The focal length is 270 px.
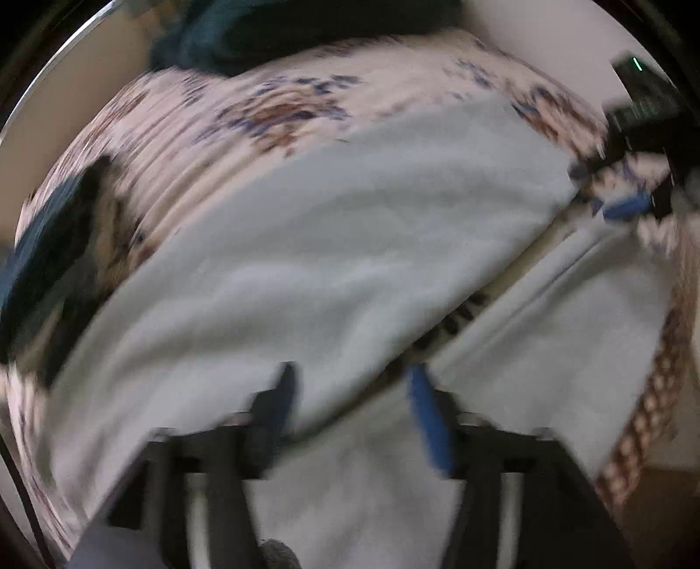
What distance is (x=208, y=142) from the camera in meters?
0.25

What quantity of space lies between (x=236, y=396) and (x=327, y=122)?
257mm

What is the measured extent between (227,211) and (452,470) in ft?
0.78

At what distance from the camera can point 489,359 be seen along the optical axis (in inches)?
5.91

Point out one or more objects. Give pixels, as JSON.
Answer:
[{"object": "dark teal cushion", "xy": [284, 30]}]

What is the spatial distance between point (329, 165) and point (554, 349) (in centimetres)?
22.8

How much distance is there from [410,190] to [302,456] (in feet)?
0.67

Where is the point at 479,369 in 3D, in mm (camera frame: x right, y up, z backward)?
(77, -46, -149)

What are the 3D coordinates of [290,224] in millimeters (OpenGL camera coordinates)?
(-49, 54, -197)

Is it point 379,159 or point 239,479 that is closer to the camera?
point 239,479

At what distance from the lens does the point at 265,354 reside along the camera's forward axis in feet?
0.55

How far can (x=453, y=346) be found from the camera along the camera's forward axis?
0.15 metres

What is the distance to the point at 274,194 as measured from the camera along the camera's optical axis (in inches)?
8.18

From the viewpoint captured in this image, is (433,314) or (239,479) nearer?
(239,479)

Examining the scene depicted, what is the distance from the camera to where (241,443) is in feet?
0.21

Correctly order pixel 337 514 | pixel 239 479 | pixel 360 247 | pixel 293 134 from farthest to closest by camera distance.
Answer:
pixel 293 134
pixel 360 247
pixel 337 514
pixel 239 479

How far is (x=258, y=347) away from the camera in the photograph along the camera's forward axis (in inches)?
6.64

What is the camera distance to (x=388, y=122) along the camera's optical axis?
0.22 meters
